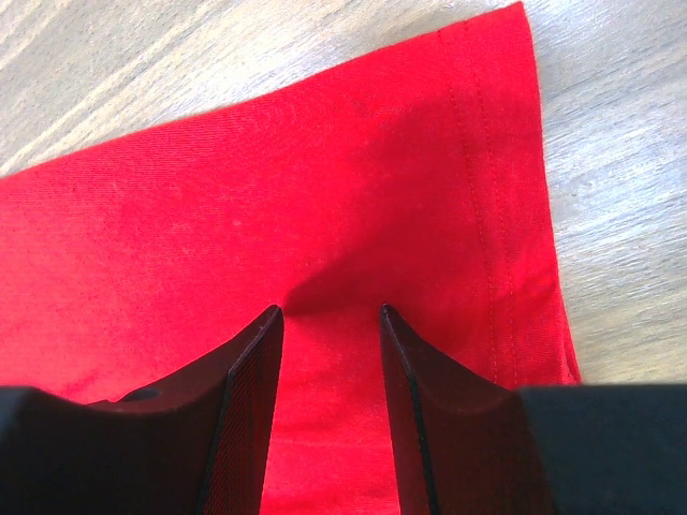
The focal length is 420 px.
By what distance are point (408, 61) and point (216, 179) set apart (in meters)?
0.073

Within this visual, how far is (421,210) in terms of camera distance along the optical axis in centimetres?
13.1

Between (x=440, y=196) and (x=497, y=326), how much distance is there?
0.048 metres

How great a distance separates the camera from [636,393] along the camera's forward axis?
3.3 centimetres

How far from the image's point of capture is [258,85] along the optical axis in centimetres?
12.8

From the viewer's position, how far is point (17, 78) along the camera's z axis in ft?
0.482

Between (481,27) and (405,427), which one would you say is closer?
(405,427)

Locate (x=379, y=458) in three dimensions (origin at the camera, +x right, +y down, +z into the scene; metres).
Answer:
(0.014, 0.084, 0.177)

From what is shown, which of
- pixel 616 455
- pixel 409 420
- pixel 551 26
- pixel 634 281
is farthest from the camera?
pixel 634 281

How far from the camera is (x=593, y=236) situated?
0.124m

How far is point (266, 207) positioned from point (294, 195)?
0.037ft

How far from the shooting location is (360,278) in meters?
0.145

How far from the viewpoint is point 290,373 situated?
167 mm

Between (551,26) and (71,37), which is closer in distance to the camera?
(551,26)

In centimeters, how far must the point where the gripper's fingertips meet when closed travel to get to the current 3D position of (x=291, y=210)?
3.9

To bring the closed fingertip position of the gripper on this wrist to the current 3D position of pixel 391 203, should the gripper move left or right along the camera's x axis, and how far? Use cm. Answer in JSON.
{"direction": "right", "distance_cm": 2.0}

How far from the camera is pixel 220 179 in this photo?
0.467ft

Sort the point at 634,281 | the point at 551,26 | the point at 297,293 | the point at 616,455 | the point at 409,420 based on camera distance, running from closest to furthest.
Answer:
the point at 616,455
the point at 409,420
the point at 551,26
the point at 634,281
the point at 297,293

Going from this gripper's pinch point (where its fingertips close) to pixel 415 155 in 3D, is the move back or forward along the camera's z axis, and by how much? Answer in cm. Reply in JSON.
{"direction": "back", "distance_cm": 2.4}

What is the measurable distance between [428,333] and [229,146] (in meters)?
0.092

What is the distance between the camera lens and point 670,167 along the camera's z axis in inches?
4.41

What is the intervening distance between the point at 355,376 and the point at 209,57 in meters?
0.121

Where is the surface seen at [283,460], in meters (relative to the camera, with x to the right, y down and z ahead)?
(-0.028, 0.091, 0.190)

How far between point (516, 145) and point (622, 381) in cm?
9.0

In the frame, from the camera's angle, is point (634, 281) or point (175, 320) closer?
point (634, 281)

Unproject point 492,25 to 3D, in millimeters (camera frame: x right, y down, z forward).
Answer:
(38, -61, 108)

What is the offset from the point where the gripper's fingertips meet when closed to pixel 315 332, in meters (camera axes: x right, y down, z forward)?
(-0.006, 0.008, 0.010)
